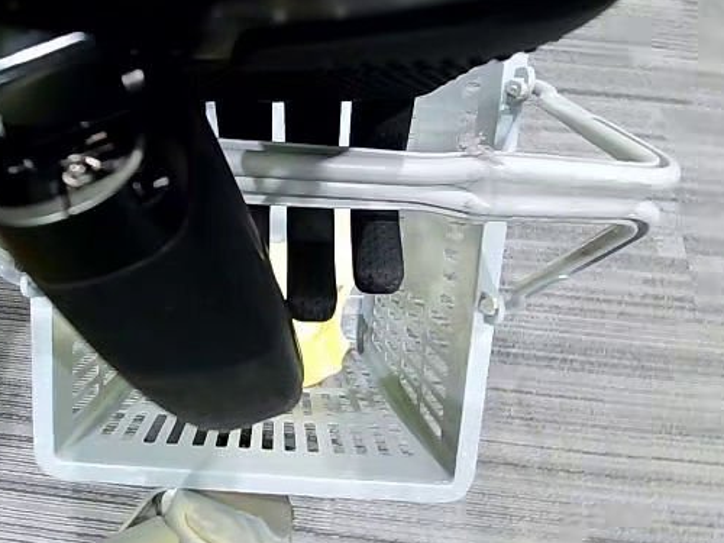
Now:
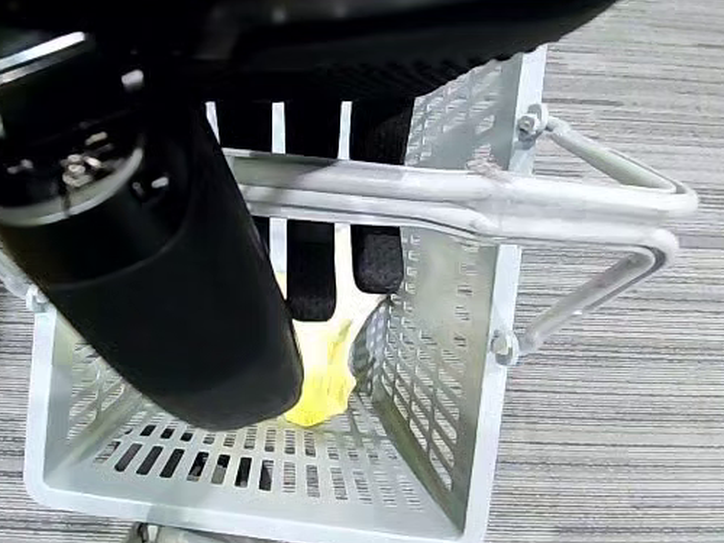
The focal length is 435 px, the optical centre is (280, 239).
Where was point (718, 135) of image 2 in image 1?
out of view
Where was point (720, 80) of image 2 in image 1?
out of view
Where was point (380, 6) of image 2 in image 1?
on the gripper
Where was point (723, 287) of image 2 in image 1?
out of view
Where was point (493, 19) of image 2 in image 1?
on the gripper
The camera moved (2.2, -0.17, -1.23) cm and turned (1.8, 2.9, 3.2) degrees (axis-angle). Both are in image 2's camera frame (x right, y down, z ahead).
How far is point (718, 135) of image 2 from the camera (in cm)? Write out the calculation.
Match in image 1: out of view, so can't triangulate
Depth ≈ 74.2 cm
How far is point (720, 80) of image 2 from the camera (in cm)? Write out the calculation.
Match in image 1: out of view, so can't triangulate
Depth ≈ 78.6 cm
